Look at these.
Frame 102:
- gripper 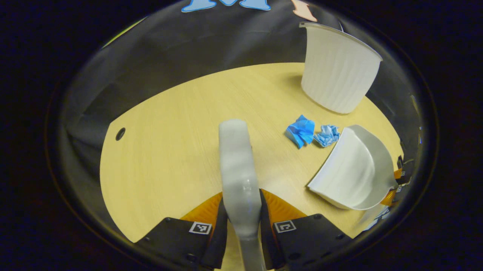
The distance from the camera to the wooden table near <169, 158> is 21cm.
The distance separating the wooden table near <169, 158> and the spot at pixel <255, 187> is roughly 19cm.
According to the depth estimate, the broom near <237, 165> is 11cm from the camera.
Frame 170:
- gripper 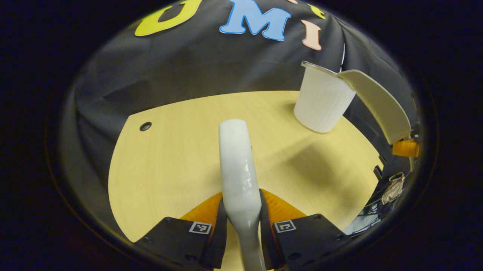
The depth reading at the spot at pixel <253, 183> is 11cm.
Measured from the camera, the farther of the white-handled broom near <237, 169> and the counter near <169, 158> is the counter.
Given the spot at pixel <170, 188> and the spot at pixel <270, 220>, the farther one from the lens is the spot at pixel <170, 188>.
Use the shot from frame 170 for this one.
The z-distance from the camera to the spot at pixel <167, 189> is 18cm.
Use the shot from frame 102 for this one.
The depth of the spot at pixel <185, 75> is 36cm.
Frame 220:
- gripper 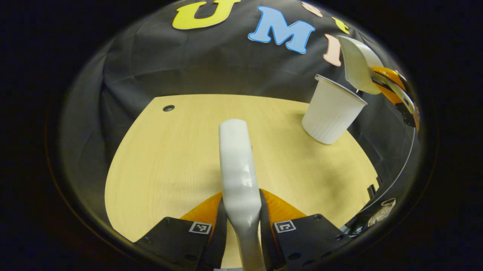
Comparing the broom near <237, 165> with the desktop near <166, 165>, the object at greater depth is the desktop.
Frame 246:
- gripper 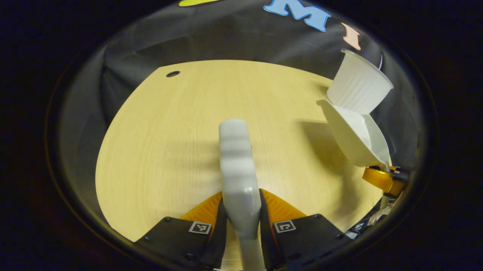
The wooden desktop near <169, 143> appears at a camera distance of 18cm.
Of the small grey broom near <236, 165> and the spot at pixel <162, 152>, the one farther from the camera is the spot at pixel <162, 152>.
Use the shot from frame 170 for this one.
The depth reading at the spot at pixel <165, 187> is 18cm.
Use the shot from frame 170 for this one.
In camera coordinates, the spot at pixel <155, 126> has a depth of 30cm.
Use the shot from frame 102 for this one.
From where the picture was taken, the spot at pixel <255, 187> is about 10cm away.
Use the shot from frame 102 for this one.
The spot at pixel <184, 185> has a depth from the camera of 18cm.
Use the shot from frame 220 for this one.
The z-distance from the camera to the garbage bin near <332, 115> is 28cm.
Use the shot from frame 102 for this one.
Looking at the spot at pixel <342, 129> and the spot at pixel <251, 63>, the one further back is the spot at pixel <251, 63>.
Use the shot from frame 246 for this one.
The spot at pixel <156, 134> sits 19cm from the camera.
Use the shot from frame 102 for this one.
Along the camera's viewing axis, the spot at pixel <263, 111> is 28cm out.
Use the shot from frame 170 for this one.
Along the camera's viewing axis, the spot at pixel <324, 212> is 15cm out.
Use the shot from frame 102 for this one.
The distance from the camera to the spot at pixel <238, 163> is 12cm.
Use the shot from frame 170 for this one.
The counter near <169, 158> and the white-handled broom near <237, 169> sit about 20cm from each other.
